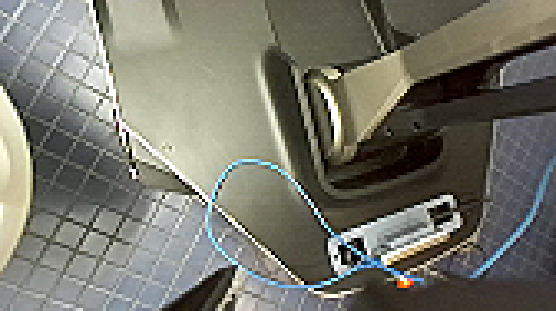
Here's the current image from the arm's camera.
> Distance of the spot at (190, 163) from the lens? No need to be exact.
roughly 37 cm
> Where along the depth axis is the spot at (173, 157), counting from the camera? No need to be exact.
roughly 37 cm
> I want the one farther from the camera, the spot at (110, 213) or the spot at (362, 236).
the spot at (110, 213)
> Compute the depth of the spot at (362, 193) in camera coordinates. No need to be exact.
roughly 39 cm
